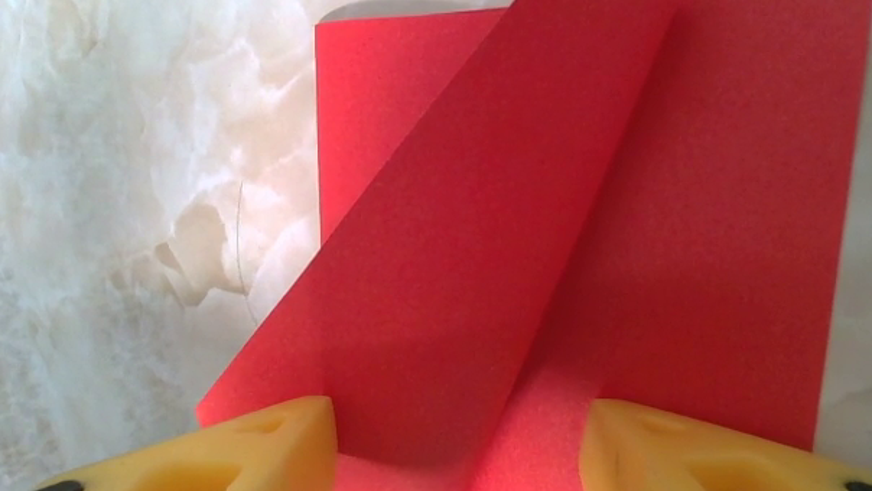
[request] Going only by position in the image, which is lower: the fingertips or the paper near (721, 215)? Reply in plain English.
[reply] In the image, the fingertips appear lower than the paper near (721, 215).
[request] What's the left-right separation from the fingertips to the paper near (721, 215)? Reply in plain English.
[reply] Just about 3.4 centimetres to the right.
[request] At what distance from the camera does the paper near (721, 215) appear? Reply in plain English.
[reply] Roughly 7.5 centimetres from the viewpoint.
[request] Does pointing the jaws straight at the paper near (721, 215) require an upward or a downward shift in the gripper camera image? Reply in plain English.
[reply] It's up.
